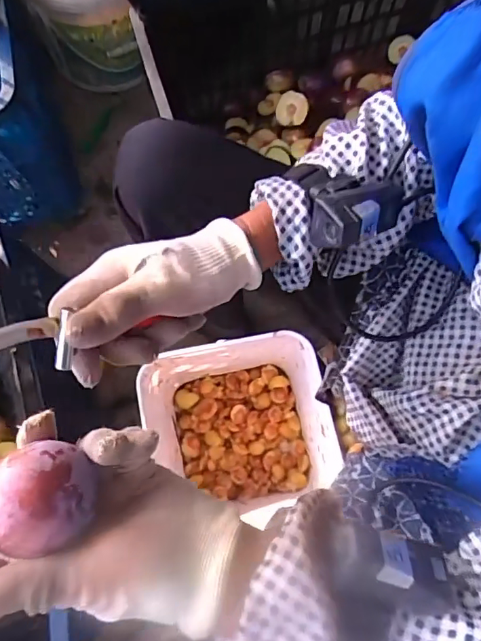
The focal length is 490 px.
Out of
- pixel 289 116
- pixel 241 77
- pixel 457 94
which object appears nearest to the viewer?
pixel 457 94

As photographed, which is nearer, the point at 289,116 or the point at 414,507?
the point at 414,507

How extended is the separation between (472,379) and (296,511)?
0.188m

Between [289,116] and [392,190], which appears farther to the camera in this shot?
[289,116]

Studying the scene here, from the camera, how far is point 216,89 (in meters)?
0.835

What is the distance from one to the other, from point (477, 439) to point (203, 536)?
227 millimetres

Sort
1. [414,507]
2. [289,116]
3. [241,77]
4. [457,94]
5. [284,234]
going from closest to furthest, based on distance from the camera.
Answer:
[457,94], [284,234], [414,507], [289,116], [241,77]

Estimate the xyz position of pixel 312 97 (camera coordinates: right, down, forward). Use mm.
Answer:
(124, -385, 823)

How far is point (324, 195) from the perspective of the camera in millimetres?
321

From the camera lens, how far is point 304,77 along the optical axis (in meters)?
0.845

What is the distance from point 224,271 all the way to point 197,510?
0.141 m

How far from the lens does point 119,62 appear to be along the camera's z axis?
2.817ft

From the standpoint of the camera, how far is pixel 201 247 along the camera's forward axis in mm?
310

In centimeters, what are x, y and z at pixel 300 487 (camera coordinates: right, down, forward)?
(9.0, 24.7, 75.6)

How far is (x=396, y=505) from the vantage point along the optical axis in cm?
42.4

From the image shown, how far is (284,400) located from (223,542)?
0.522 metres

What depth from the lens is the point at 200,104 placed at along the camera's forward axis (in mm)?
854

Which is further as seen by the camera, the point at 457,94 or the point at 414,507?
the point at 414,507

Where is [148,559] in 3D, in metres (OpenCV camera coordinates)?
(-0.047, 0.122, 0.261)

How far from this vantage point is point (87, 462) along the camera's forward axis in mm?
276

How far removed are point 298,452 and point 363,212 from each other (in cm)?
53.2

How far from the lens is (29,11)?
72.9 cm

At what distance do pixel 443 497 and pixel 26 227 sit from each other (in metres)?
0.783
